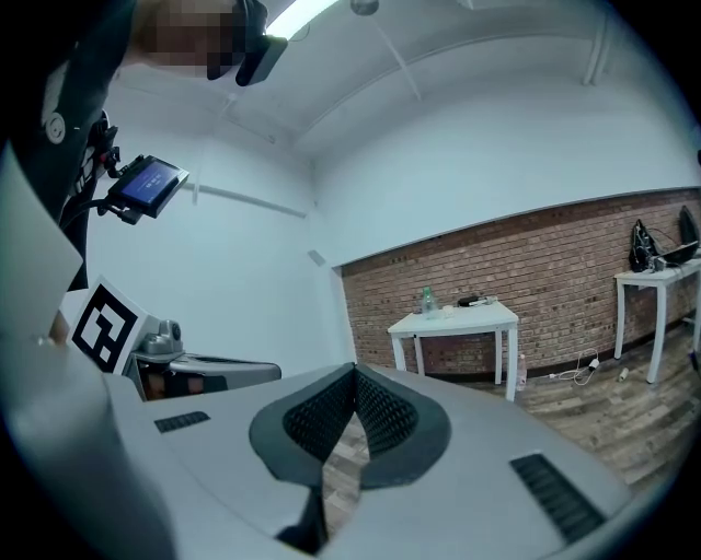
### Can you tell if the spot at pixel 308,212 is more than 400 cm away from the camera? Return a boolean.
False

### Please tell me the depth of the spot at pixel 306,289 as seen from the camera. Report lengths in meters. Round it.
Roughly 1.82 m from the viewpoint.

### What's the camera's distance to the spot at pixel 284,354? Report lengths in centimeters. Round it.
It's 147 cm away.

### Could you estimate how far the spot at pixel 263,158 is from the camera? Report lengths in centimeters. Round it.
Around 149 cm.

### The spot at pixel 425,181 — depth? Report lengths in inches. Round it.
51 in.

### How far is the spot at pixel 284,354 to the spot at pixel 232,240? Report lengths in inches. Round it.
Close to 46 in.

